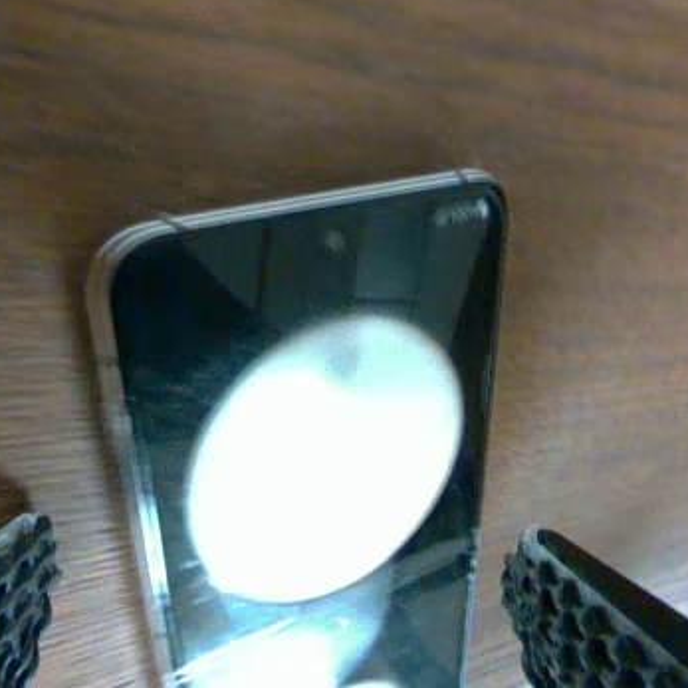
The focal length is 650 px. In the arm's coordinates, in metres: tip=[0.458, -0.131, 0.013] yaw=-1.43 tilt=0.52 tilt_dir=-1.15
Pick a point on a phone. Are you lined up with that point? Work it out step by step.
Phone: at (304, 512)
Where the gripper would land: (245, 507)
Error right in the picture ≈ 0.011 m
Error up in the picture ≈ -0.005 m
Picture right, in the arm's axes = (cos(yaw), sin(yaw)) = (cos(-1.43), sin(-1.43)) = (0.140, -0.990)
Picture up, in the arm's axes = (-sin(yaw), cos(yaw)) = (0.990, 0.140)
Move = error right * picture right + error up * picture up = 0.011 * (0.140, -0.990) + (-0.005) * (0.990, 0.140) = (-0.003, -0.012) m
Goal = tip + move = (0.458, -0.131) + (-0.003, -0.012) = (0.455, -0.143) m
Length of the move = sqrt((-0.003)^2 + (-0.012)^2) = 0.012 m
Lined up (within 0.02 m)? 0.012 < 0.02, so yes
